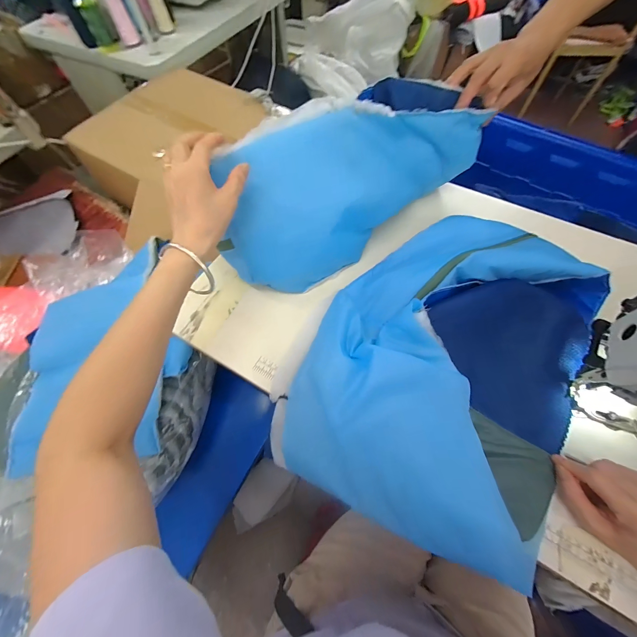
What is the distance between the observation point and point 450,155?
47.0 centimetres

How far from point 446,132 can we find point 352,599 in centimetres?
70.7

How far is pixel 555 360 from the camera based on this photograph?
0.371 metres

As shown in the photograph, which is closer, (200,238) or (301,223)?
(200,238)

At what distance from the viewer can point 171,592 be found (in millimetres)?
187

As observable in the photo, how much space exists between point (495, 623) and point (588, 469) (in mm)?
277

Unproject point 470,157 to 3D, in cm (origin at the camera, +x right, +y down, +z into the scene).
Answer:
(26.7, -28.2, 48.7)

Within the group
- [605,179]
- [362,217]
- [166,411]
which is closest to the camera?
[362,217]

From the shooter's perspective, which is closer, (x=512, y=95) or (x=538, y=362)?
(x=538, y=362)

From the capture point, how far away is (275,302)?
17.96 inches

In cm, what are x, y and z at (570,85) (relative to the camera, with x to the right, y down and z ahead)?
(142.7, -132.0, 157.1)

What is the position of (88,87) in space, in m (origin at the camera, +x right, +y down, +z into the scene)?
(-0.805, -0.810, 0.972)

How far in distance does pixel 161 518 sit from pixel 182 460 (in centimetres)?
8.9

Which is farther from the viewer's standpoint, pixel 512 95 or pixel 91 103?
pixel 91 103

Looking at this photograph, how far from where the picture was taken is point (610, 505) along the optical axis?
0.278 metres

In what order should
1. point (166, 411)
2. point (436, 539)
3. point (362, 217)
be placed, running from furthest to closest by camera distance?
point (166, 411)
point (362, 217)
point (436, 539)

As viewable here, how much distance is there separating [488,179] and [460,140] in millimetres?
623

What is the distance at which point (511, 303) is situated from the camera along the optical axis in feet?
1.267

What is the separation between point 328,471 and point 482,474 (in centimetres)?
15.9

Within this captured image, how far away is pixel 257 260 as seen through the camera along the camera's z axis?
399mm

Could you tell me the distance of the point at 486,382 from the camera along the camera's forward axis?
15.49 inches

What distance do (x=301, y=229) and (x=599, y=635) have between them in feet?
2.462

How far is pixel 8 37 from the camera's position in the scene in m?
0.687
